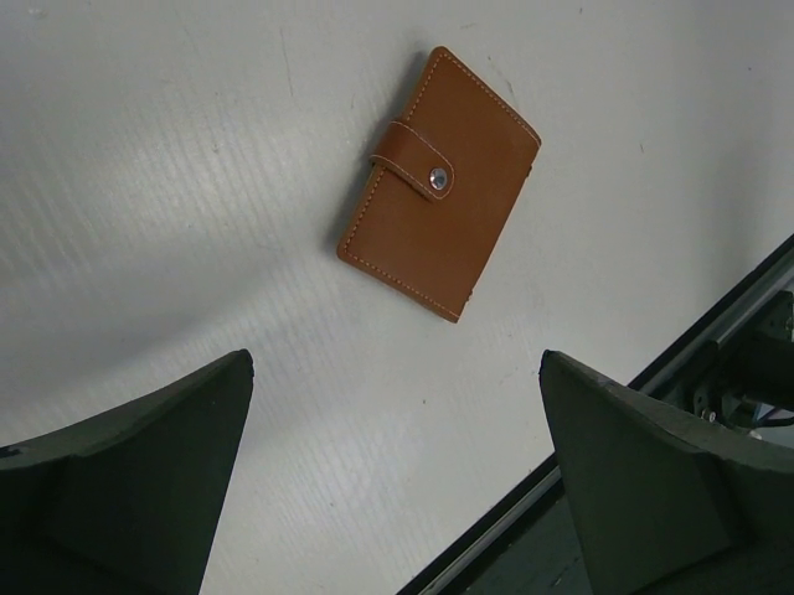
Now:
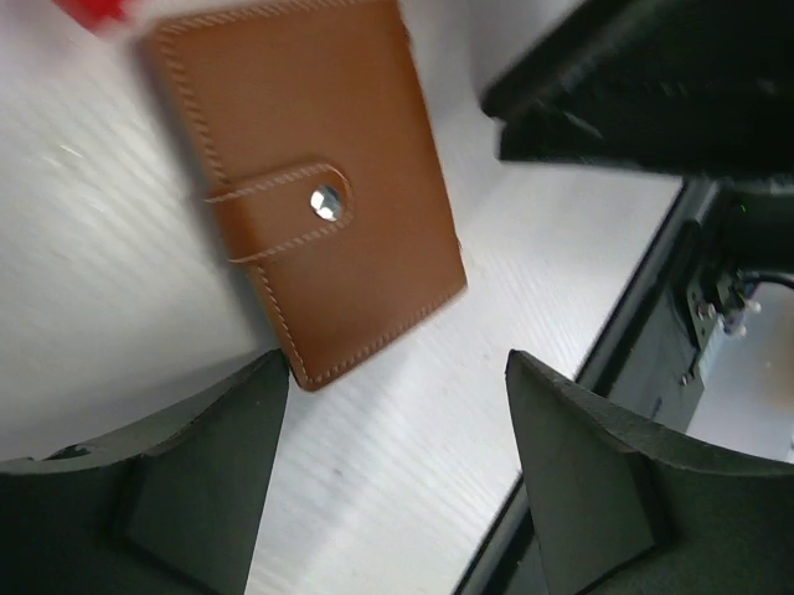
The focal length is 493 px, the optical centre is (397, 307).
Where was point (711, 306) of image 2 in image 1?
[713, 414]
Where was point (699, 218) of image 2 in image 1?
[720, 340]
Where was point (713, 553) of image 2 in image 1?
on the gripper
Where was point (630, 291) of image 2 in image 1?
[648, 375]
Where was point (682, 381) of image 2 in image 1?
hidden
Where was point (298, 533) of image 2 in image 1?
[383, 435]
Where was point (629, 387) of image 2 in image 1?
hidden
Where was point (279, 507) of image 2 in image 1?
[379, 411]
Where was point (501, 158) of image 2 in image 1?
moved
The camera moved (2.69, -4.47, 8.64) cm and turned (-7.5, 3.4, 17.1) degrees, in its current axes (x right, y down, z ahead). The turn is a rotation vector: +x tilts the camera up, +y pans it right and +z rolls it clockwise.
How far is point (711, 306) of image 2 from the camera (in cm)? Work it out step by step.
Same point in image 1: (713, 414)
Lens distortion: small
With the camera's turn undone = (713, 414) rotated by (7.5, -3.4, -17.1) degrees = (679, 258)
Shift in y = 258 − 306 = -48 px
Pixels from centre = 258 − 307 = -49 px
Depth = (focal length × move down − pixels from centre × move ahead) ÷ shift = (493 × (-4.47) − (-49) × 8.64) ÷ (-48) = (-2203.71 − (-423.36)) ÷ (-48) = -1780.35 ÷ (-48) = 37.1 cm
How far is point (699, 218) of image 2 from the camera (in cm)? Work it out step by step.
Same point in image 1: (720, 340)
Lens distortion: small
With the camera's turn undone = (720, 340) rotated by (7.5, -3.4, -17.1) degrees = (670, 186)
Shift in y = 186 − 218 = -32 px
Pixels from centre = 186 − 307 = -121 px
Depth = (focal length × move down − pixels from centre × move ahead) ÷ shift = (493 × (-4.47) − (-121) × 8.64) ÷ (-32) = (-2203.71 − (-1045.44)) ÷ (-32) = -1158.27 ÷ (-32) = 36.2 cm
